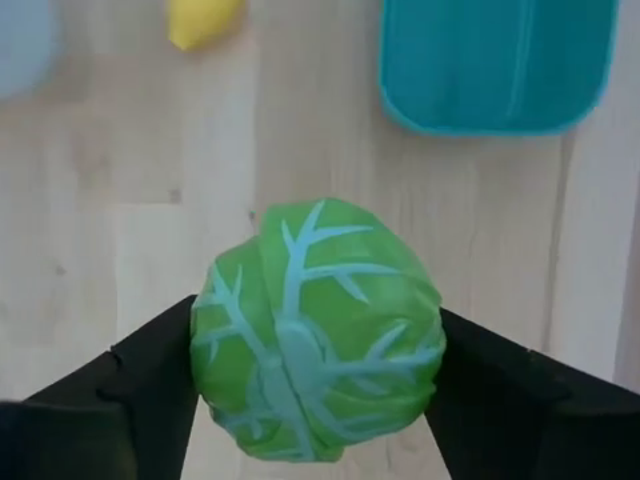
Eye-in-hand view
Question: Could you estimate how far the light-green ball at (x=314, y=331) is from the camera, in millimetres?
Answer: 73 millimetres

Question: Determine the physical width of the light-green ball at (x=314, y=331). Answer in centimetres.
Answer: 5.0 centimetres

